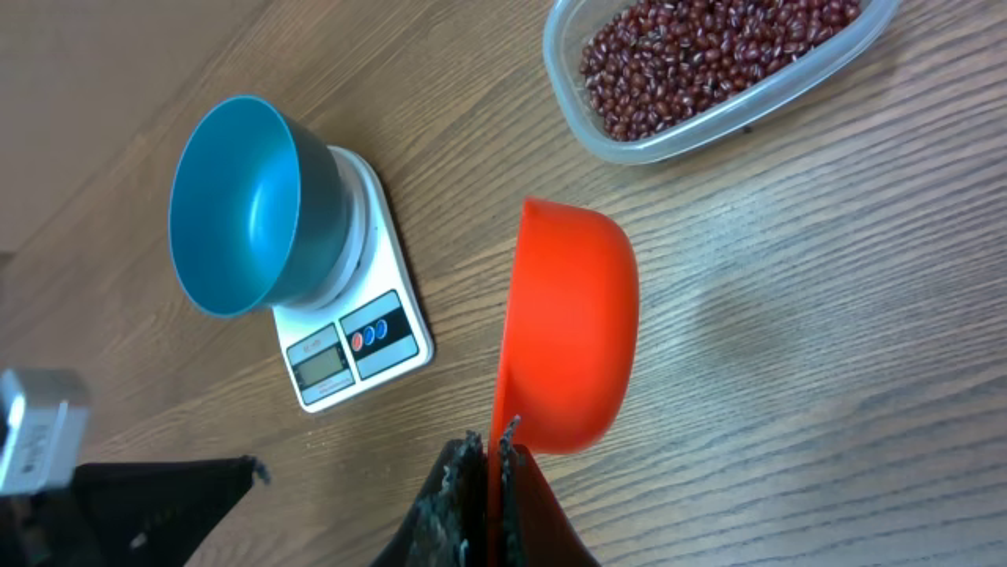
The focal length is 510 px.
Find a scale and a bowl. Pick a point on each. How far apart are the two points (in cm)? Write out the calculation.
Scale: at (354, 336), depth ≈ 42.0 cm
Bowl: at (260, 199), depth ≈ 45.5 cm
Offset in the image plane ≈ 15.2 cm
Depth offset = 45.5 − 42.0 = 3.5 cm
Total distance = √(offset in the image plane² + depth offset²) = √(15.2² + 3.5²) = 15.6 cm
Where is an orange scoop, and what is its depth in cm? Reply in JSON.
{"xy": [571, 325], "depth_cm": 10.2}
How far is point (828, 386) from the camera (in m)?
0.27
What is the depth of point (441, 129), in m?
0.41
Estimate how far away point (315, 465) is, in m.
0.46
